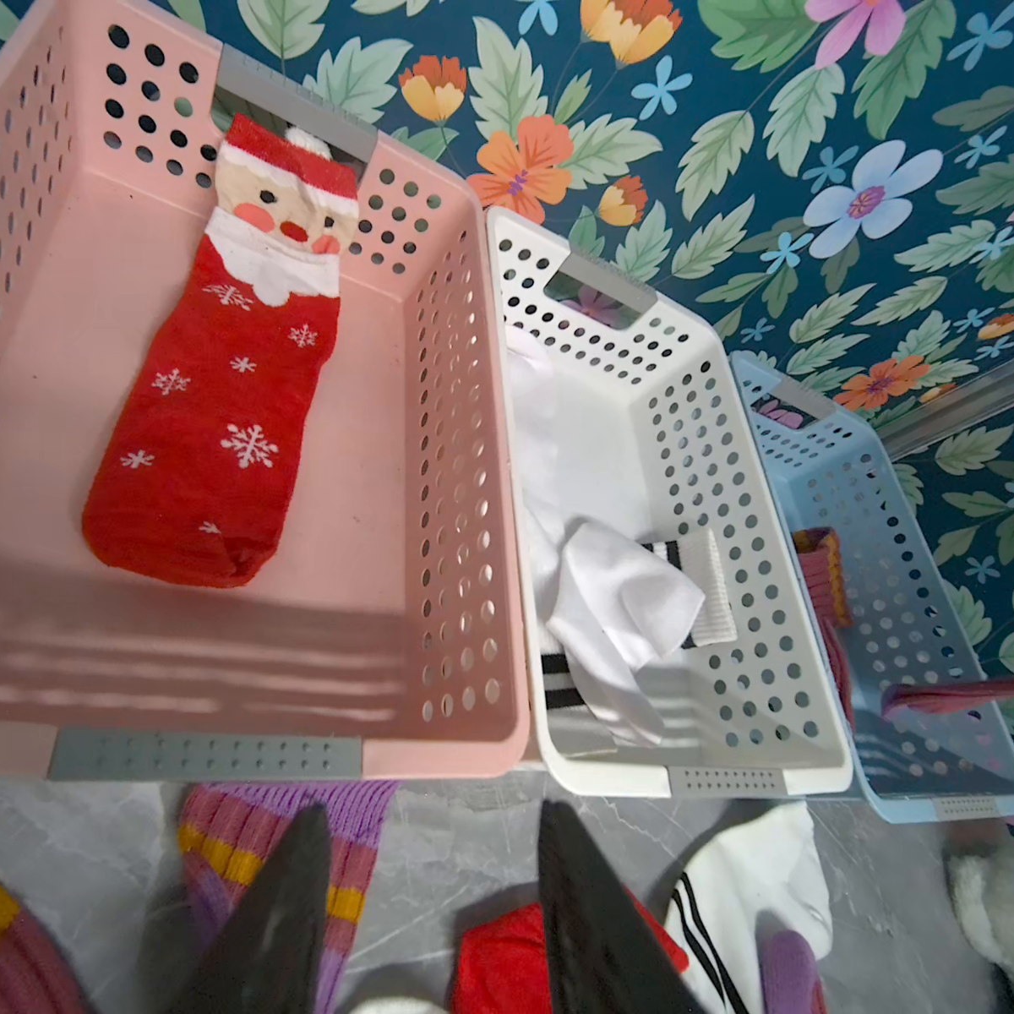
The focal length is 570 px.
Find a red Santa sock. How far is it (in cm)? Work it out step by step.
Pixel: (223, 395)
Endpoints: (166, 581), (295, 135)
Size in pixels = sqrt((295 - 166)**2 + (581 - 135)**2) = 464 px
True size ~ 21.9 cm
Depth = focal length * true size / size in pixels = 570 * 21.9 / 464 = 26.9 cm
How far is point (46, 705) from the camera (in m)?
0.20
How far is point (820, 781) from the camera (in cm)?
27.9
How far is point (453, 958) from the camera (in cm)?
23.9
